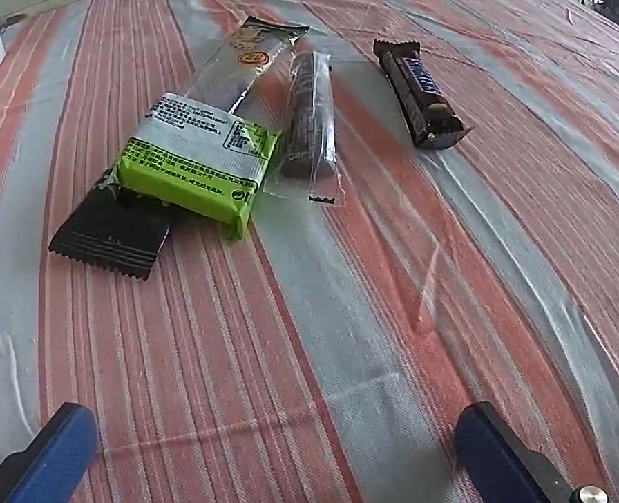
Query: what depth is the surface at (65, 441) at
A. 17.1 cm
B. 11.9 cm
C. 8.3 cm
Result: C
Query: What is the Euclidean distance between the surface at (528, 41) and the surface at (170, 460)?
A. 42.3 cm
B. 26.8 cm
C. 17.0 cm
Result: A
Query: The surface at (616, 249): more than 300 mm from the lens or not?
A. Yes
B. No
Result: B
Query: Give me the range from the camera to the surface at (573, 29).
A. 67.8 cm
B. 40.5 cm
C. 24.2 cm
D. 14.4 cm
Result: B
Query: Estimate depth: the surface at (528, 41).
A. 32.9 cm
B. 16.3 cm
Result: A
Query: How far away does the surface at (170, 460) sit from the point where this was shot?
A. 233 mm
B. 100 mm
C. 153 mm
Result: B
